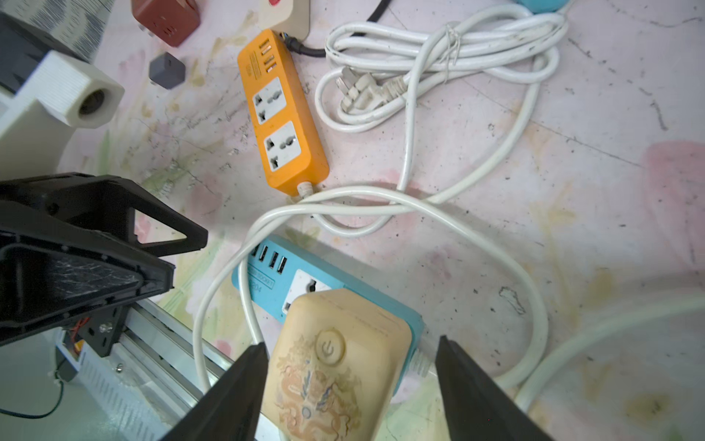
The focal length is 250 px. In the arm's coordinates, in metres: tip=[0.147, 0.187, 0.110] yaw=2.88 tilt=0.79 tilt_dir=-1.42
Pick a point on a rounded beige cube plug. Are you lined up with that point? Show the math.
Rounded beige cube plug: at (331, 366)
Spot straight below the gripper: (360, 349)
Offset right in the picture ≈ -0.013 m
Offset up in the picture ≈ -0.007 m
Picture right, in the arm's axes = (cos(yaw), sin(yaw)) = (cos(2.88), sin(2.88)) = (-0.966, 0.259)
Picture up, in the arm's axes = (-sin(yaw), cos(yaw)) = (-0.259, -0.966)
Move = offset right × picture right + offset up × picture up = -0.013 × (-0.966, 0.259) + (-0.007) × (-0.259, -0.966) = (0.014, 0.003) m
New position = tip + move = (0.147, 0.187) + (0.014, 0.003) = (0.161, 0.190) m
Length of the move = √(0.014² + 0.003²) = 0.014 m
Lined up (within 0.02 m)? 0.014 < 0.02, so yes
